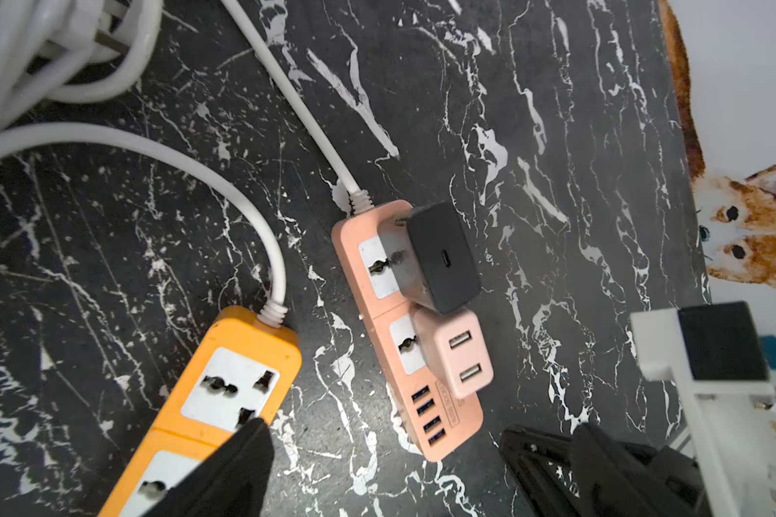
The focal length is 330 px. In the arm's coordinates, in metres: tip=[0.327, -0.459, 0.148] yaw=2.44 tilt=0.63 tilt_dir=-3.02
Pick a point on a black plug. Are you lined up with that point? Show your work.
Black plug: at (443, 256)
Where the gripper would land, going straight down: (335, 334)
Offset right in the picture ≈ 0.037 m
Offset up in the picture ≈ 0.048 m
Picture right, in the arm's axes = (cos(yaw), sin(yaw)) = (cos(2.44), sin(2.44)) = (-0.764, 0.645)
Picture up, in the arm's axes = (-sin(yaw), cos(yaw)) = (-0.645, -0.764)
Move = offset right × picture right + offset up × picture up = 0.037 × (-0.764, 0.645) + 0.048 × (-0.645, -0.764) = (-0.059, -0.013) m
Goal = tip + move = (0.327, -0.459) + (-0.059, -0.013) = (0.268, -0.472) m
Distance to move = √((-0.059)² + (-0.013)²) = 0.060 m
Lined up (within 0.02 m)? 0.060 ≥ 0.02, so no
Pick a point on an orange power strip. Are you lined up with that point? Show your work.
Orange power strip: at (229, 383)
Where the gripper would land, going straight down: (335, 334)
Offset right in the picture ≈ -0.058 m
Offset up in the picture ≈ -0.009 m
Picture right, in the arm's axes = (cos(yaw), sin(yaw)) = (cos(2.44), sin(2.44)) = (-0.764, 0.645)
Picture up, in the arm's axes = (-sin(yaw), cos(yaw)) = (-0.645, -0.764)
Move = offset right × picture right + offset up × picture up = -0.058 × (-0.764, 0.645) + (-0.009) × (-0.645, -0.764) = (0.050, -0.031) m
Goal = tip + move = (0.327, -0.459) + (0.050, -0.031) = (0.377, -0.490) m
Distance to move = √(0.050² + (-0.031)²) = 0.059 m
Lined up (within 0.02 m)? 0.059 ≥ 0.02, so no
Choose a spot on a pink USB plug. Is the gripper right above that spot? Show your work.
Pink USB plug: at (456, 353)
Where the gripper would land, going straight down: (335, 334)
Offset right in the picture ≈ 0.046 m
Offset up in the picture ≈ 0.002 m
Picture right, in the arm's axes = (cos(yaw), sin(yaw)) = (cos(2.44), sin(2.44)) = (-0.764, 0.645)
Picture up, in the arm's axes = (-sin(yaw), cos(yaw)) = (-0.645, -0.764)
Move = offset right × picture right + offset up × picture up = 0.046 × (-0.764, 0.645) + 0.002 × (-0.645, -0.764) = (-0.036, 0.028) m
Goal = tip + move = (0.327, -0.459) + (-0.036, 0.028) = (0.291, -0.431) m
Distance to move = √((-0.036)² + 0.028²) = 0.046 m
Lined up (within 0.02 m)? 0.046 ≥ 0.02, so no
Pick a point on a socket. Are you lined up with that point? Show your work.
Socket: at (448, 435)
Where the gripper would land, going straight down: (335, 334)
Offset right in the picture ≈ 0.066 m
Offset up in the picture ≈ -0.064 m
Picture right, in the arm's axes = (cos(yaw), sin(yaw)) = (cos(2.44), sin(2.44)) = (-0.764, 0.645)
Picture up, in the arm's axes = (-sin(yaw), cos(yaw)) = (-0.645, -0.764)
Move = offset right × picture right + offset up × picture up = 0.066 × (-0.764, 0.645) + (-0.064) × (-0.645, -0.764) = (-0.009, 0.091) m
Goal = tip + move = (0.327, -0.459) + (-0.009, 0.091) = (0.318, -0.368) m
Distance to move = √((-0.009)² + 0.091²) = 0.091 m
Lined up (within 0.02 m)? 0.091 ≥ 0.02, so no
